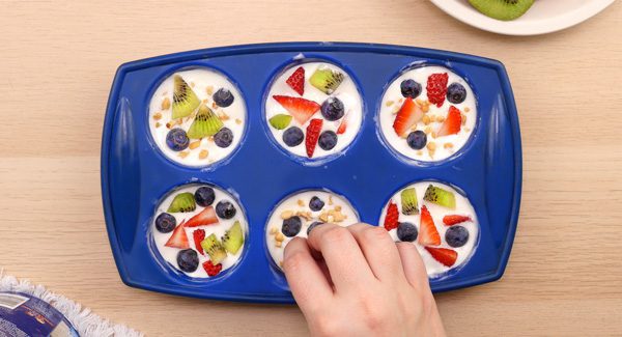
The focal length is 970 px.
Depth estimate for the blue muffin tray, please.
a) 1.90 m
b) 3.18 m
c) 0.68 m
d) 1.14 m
c

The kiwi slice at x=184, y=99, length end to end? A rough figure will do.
0.03 m.

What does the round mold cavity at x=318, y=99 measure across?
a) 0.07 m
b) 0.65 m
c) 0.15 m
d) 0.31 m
a

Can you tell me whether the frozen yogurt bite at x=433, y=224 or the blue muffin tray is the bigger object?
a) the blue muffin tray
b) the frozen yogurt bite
a

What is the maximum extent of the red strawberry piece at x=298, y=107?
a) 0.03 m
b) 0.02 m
a

